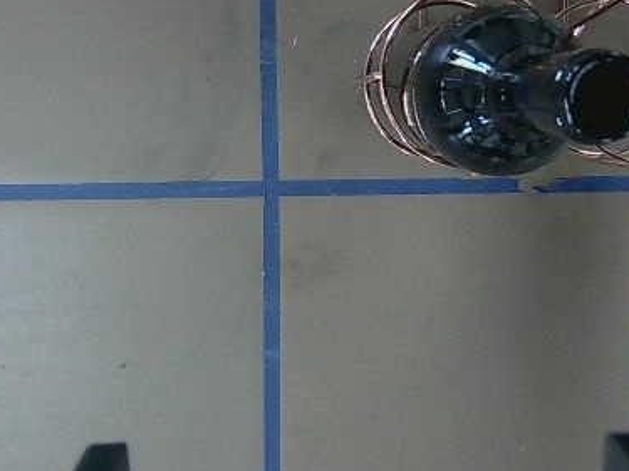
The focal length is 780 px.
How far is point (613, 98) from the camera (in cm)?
22.2
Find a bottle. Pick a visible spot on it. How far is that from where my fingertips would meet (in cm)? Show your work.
Where the fingertips would meet: pixel (362, 455), depth ≈ 16.0 cm
Bottle: pixel (499, 93), depth ≈ 28.8 cm
Ahead = object depth − fingertip depth = 28.8 − 16.0 = 12.8 cm
Right of the fingertips ≈ 5.9 cm
Down from the fingertips ≈ -8.7 cm
Distance = √(ahead² + right² + down²) = √(12.8² + 5.9² + (-8.7)²) = 16.6 cm
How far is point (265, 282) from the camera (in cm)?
48.0
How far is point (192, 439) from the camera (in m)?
0.486
